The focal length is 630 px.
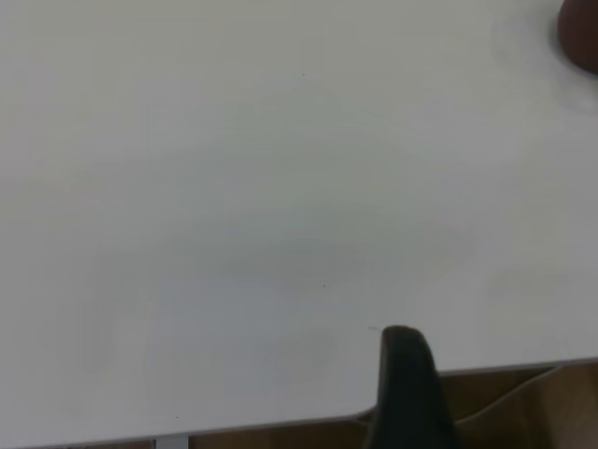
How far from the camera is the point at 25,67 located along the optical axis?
0.577 metres

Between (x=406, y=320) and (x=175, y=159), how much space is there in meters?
0.232

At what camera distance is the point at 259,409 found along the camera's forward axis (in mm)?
452

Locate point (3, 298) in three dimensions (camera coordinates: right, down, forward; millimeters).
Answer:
(-225, 57, 487)

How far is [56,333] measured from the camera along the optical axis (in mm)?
476

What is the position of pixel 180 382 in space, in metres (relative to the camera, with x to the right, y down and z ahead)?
(-0.086, 0.114, 0.460)

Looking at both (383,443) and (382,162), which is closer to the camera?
(383,443)

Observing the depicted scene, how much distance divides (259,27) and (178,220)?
20.7cm

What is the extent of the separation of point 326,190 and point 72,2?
312 mm

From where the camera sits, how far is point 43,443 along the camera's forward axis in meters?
0.444

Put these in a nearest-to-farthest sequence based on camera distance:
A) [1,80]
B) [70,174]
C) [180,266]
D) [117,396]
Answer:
[117,396]
[180,266]
[70,174]
[1,80]

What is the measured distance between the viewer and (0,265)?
49.9cm

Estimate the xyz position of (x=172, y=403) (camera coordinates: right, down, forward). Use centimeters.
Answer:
(-9.0, 12.8, 45.4)

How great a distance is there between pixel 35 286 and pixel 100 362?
0.083m

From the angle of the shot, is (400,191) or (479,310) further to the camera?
(400,191)

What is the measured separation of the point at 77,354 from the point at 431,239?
284 millimetres

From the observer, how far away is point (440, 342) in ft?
1.541

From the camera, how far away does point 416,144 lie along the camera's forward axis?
540 mm

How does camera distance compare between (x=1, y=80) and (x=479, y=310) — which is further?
(x=1, y=80)

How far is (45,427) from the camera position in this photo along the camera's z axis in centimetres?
44.8

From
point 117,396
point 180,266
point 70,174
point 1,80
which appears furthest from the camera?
point 1,80

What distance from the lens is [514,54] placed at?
577 mm

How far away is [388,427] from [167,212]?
44.1 cm
